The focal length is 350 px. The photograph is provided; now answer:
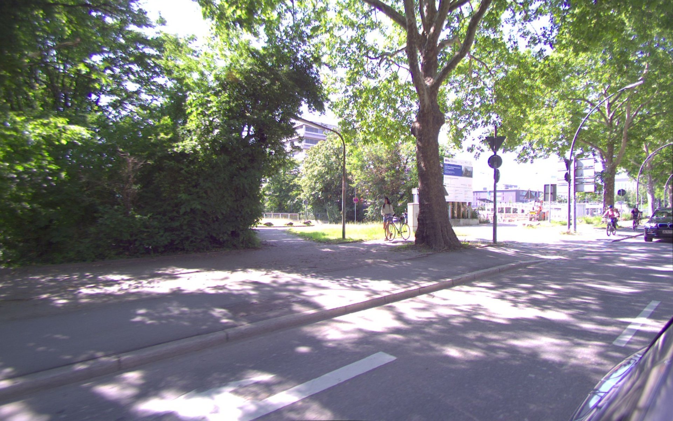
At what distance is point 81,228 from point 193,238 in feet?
11.8

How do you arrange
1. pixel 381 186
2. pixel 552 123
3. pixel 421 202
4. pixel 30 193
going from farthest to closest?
pixel 381 186 → pixel 552 123 → pixel 421 202 → pixel 30 193

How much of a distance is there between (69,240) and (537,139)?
27848 millimetres

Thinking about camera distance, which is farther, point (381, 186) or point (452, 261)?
point (381, 186)

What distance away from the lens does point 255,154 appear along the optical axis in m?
10.4

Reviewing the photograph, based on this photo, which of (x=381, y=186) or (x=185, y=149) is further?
(x=381, y=186)

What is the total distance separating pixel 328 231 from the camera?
58.0 ft

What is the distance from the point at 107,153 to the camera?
1134 cm

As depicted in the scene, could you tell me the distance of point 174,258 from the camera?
9018 mm

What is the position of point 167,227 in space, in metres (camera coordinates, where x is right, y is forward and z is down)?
(-4.73, 9.98, 0.57)

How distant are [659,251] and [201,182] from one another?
1545 cm

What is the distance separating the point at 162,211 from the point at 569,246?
14777 millimetres

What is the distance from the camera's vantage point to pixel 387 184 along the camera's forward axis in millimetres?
36238

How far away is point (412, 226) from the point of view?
55.5 ft

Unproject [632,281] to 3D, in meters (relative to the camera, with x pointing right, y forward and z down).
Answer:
(6.28, 7.28, 1.52)

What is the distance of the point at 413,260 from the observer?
29.6ft

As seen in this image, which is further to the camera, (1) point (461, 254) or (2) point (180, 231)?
(1) point (461, 254)

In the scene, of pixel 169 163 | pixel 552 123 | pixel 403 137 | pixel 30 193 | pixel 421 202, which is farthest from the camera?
pixel 552 123

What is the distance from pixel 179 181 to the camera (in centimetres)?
977

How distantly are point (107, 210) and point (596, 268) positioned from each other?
13176mm

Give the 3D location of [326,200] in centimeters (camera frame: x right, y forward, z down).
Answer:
(-70, 4566, -71)

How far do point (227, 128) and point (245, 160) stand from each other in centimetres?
108

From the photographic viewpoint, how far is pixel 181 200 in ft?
30.3
